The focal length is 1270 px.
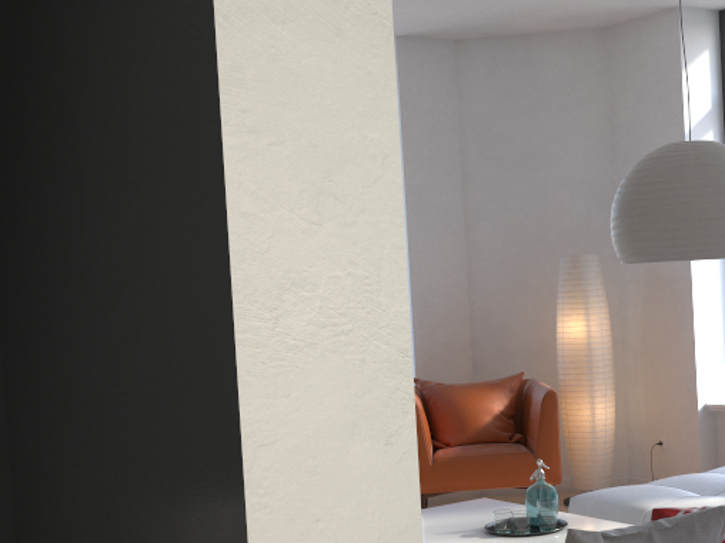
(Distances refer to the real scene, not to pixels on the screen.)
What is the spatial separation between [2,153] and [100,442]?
0.38 meters

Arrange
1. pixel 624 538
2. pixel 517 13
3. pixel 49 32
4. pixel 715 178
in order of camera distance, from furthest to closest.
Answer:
pixel 517 13 > pixel 715 178 > pixel 624 538 > pixel 49 32

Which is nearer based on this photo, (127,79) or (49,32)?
(127,79)

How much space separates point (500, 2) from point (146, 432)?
21.1 ft

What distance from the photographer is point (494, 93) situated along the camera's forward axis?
27.1 ft

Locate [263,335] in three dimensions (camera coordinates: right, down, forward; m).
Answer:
(-0.07, 0.05, 0.93)

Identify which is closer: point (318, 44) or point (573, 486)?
point (318, 44)

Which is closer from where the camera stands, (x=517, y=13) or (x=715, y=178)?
(x=715, y=178)

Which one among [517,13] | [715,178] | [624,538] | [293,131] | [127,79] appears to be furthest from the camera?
[517,13]

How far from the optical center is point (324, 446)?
0.95 metres

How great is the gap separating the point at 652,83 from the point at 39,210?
687 centimetres

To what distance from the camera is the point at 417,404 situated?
704cm

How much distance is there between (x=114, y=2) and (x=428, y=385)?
257 inches

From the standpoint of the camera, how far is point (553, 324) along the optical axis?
817 centimetres

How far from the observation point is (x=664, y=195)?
14.0ft

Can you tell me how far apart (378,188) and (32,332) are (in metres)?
0.51

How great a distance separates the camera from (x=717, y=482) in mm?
5702

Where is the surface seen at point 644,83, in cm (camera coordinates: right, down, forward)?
(175, -117, 780)

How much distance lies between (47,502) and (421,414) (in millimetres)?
5789

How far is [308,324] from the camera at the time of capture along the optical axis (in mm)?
948

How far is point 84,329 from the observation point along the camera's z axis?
119 centimetres

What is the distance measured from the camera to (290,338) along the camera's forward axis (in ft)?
3.08

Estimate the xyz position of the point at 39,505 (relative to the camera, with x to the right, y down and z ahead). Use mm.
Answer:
(-336, 245, 1346)
